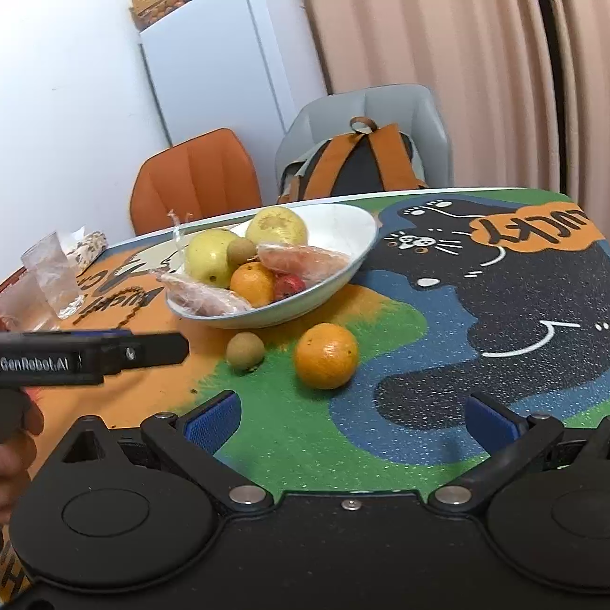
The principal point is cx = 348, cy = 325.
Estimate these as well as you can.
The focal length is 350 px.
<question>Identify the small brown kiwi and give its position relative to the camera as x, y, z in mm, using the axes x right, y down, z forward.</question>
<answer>(-73, 28, 233)</answer>
